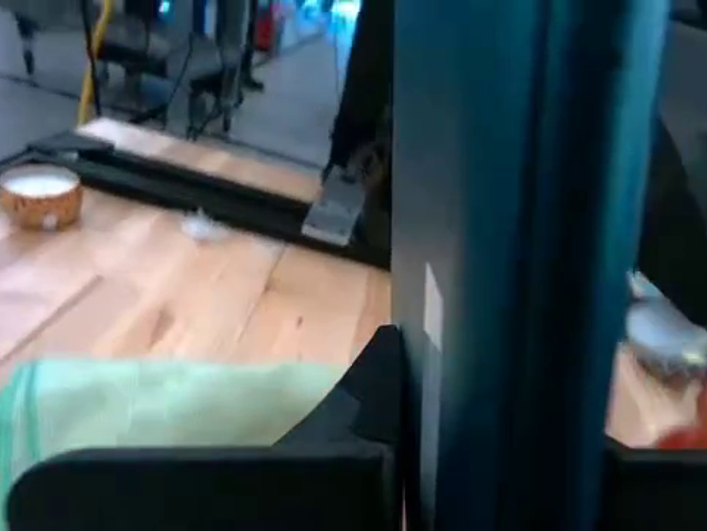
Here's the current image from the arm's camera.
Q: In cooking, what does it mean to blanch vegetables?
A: Boil briefly, then cool in ice water
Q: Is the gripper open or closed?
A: Partly open, around something
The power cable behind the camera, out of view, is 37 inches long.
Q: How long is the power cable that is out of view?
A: The power cable is 37 inches long.
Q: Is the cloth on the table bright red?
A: No, the cloth is pale green.
Q: Figure out whether the spot at (252,260) or the spot at (579,272) is nearer the camera. Answer in a sentence.
A: In the comparison between the spot at (579,272) and the spot at (252,260), the closer to the camera is the spot at (579,272).
Q: Could you estimate how far the spot at (265,351) is from the camera (centimeters)? Answer in a sentence.
A: Relative to the camera, the spot at (265,351) sits at a depth of 37.7 centimetres.
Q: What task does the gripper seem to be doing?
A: It seems to be holding or moving a tall item over a wooden table.
Q: which one is more distant the cloth at (156,406) or the spot at (530,221)
Answer in a sentence.
A: Measured from the camera, the farther of the cloth at (156,406) and the spot at (530,221) is the cloth.
Q: How far would I have to move to get from the cloth at (156,406) to the spot at (530,221) in a straight line (centimeters)? Answer in a sentence.
A: The real-world distance between the cloth at (156,406) and the spot at (530,221) is approximately 24.6 centimetres.
